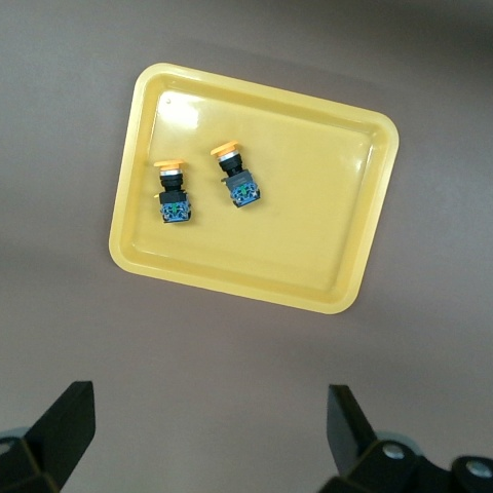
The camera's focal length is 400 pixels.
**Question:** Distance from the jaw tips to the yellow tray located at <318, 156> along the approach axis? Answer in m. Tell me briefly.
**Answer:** 0.376 metres in the pointing direction.

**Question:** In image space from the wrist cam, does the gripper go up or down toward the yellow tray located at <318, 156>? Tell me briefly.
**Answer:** Up, in the image.

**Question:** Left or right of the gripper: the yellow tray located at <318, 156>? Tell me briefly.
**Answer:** Right, judging by the image.

